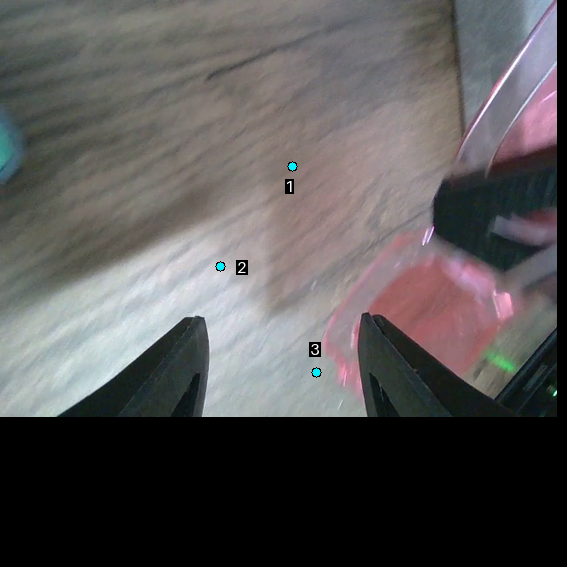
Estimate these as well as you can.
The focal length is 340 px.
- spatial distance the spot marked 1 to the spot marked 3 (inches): 4
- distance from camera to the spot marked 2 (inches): 5
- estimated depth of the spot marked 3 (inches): 7
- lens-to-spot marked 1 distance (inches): 6
